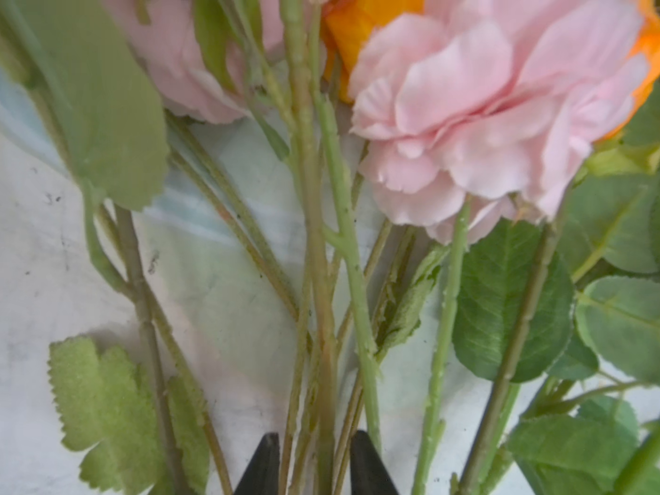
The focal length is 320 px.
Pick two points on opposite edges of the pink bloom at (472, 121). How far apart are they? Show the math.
True span ≈ 7.4 cm
Edge pixels: (352, 121), (624, 121)
Span in the image = 624 - 352 = 272 px
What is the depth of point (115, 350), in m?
0.101
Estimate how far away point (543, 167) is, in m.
0.070
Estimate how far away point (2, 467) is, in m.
0.101
